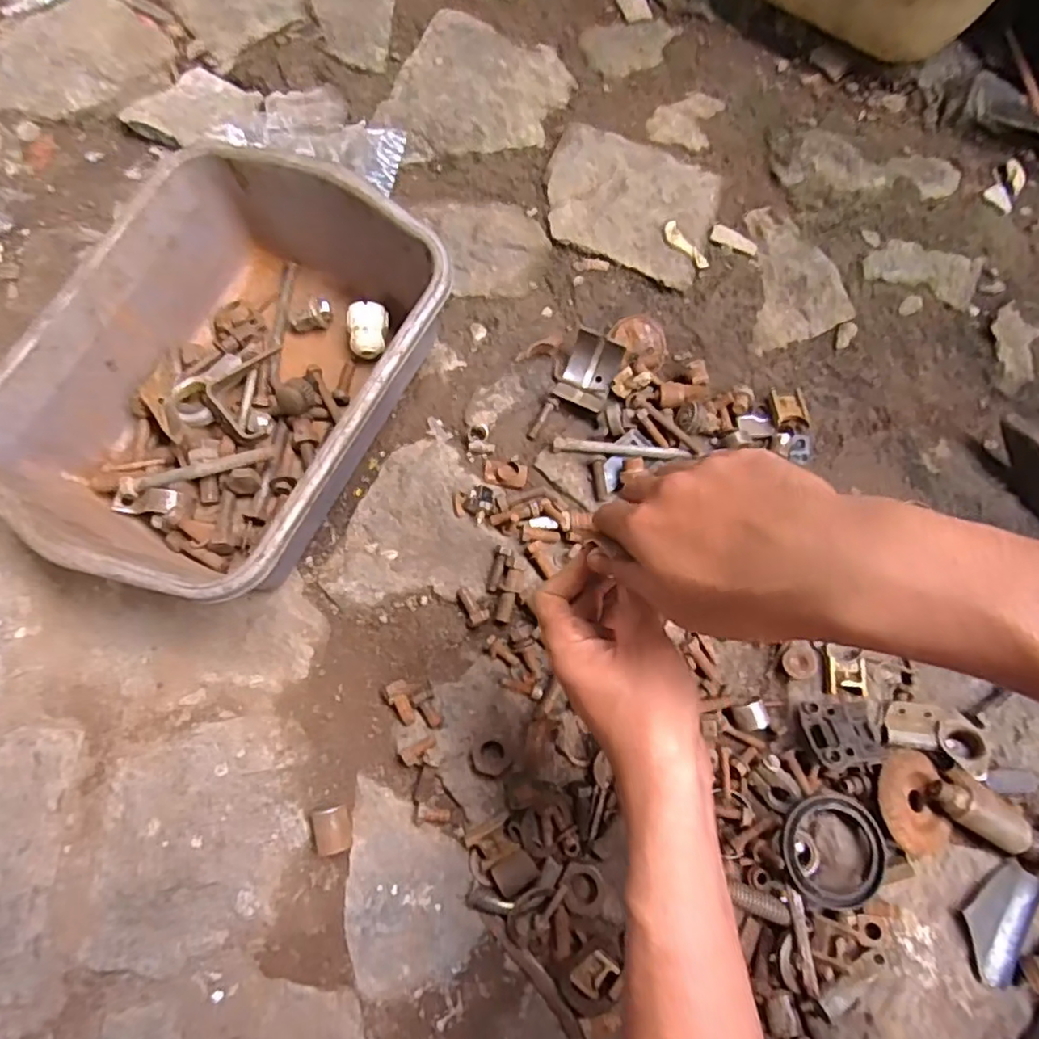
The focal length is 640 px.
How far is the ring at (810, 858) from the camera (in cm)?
46.2
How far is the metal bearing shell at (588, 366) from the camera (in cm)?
58.4
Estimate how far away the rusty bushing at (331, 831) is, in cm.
47.6
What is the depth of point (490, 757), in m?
0.481
